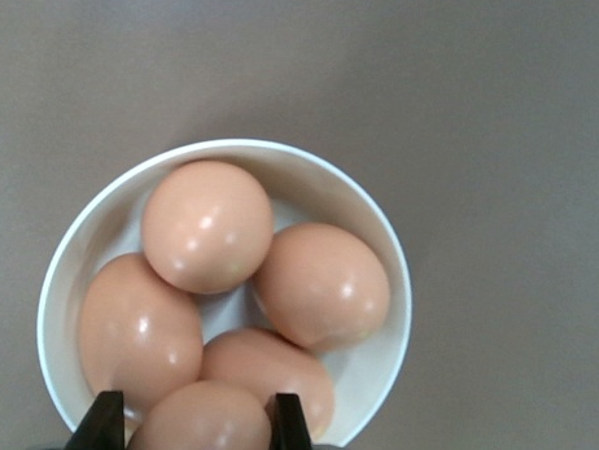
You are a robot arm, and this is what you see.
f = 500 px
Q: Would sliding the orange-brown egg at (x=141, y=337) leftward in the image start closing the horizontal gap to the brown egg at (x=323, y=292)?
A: no
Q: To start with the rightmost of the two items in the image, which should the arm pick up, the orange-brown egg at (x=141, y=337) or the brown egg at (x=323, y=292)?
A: the brown egg
